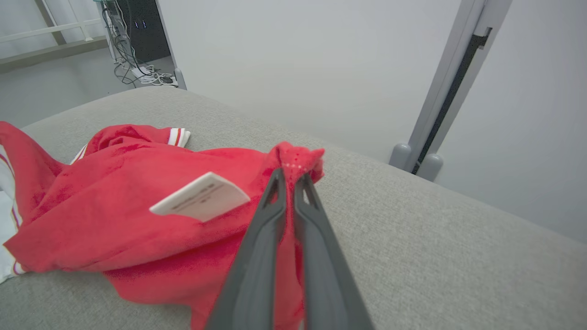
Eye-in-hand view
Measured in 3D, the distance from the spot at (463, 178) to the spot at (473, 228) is 34.6 centimeters.
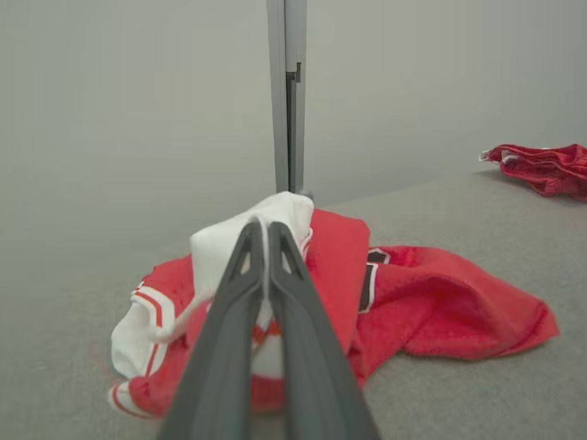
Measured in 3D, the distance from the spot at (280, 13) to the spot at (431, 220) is 42.1 centimeters.
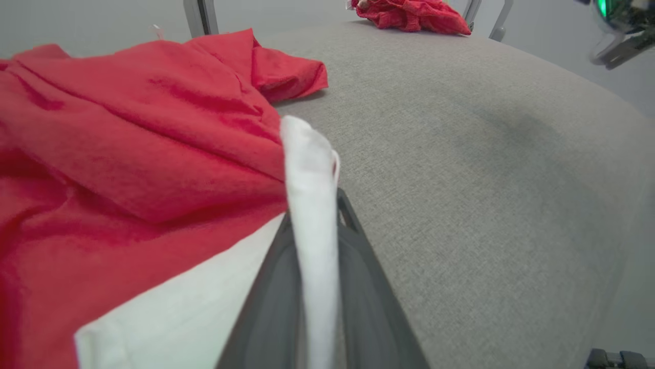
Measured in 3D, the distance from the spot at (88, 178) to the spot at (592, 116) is 43.4 centimeters.
